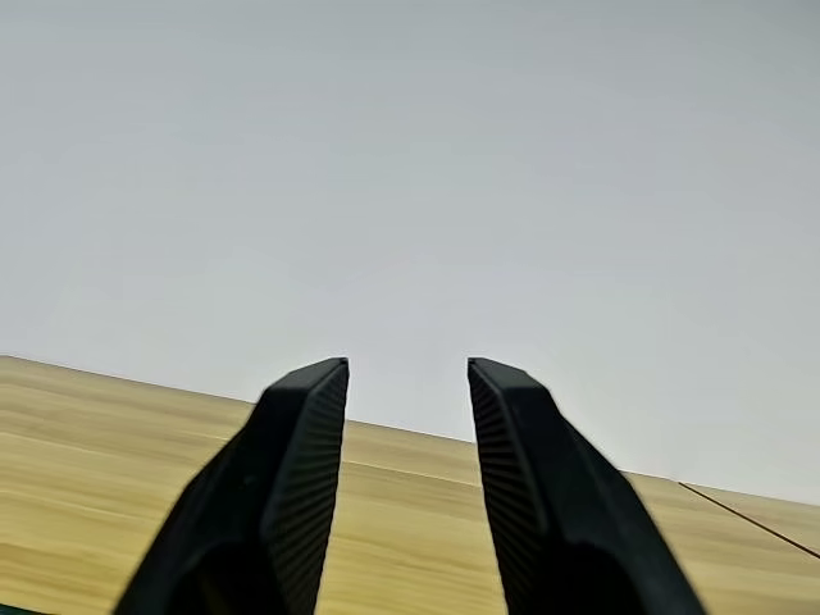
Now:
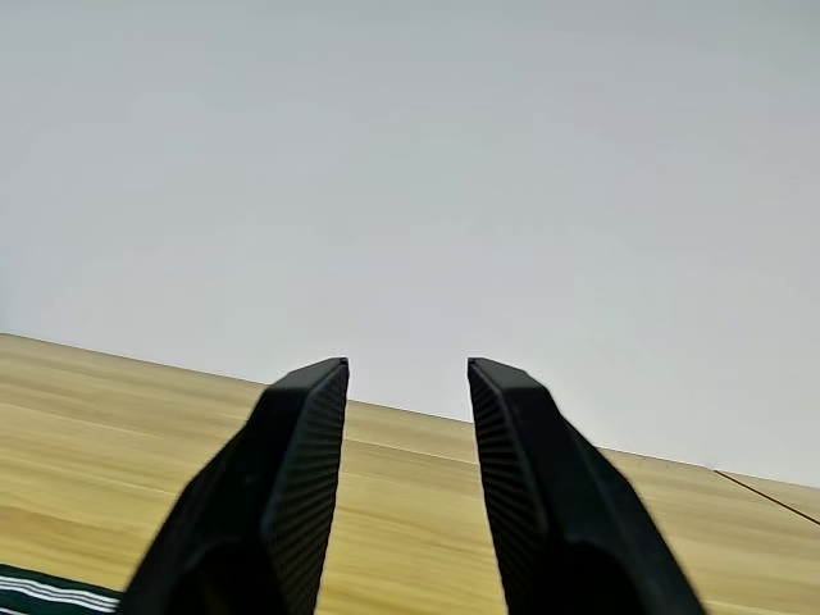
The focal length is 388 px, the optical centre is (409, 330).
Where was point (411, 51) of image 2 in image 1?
[384, 76]
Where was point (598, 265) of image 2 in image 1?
[563, 284]
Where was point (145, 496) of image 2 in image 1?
[107, 521]
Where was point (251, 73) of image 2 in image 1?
[225, 91]
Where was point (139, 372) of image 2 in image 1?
[101, 388]
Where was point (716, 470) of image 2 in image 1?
[680, 482]
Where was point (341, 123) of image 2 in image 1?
[314, 142]
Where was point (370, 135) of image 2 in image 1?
[343, 154]
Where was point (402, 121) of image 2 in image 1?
[375, 142]
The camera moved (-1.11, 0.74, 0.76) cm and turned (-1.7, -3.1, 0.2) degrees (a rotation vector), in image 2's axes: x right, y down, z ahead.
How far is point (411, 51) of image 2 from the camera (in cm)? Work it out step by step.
Match in image 1: (384, 76)
Lens distortion: small
With the camera's turn undone = (384, 76) rotated by (1.7, 3.1, -0.2) degrees = (404, 60)
Disparity in y = 60 − 51 = 9 px, too small to triangulate
Estimated depth ≈ 56.2 cm
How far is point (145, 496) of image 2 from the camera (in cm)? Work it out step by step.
Match in image 1: (107, 521)
Lens distortion: small
With the camera's turn undone = (107, 521) rotated by (1.7, 3.1, -0.2) degrees = (144, 501)
Disparity in y = 501 − 496 = 5 px, too small to triangulate
Estimated depth ≈ 32.9 cm
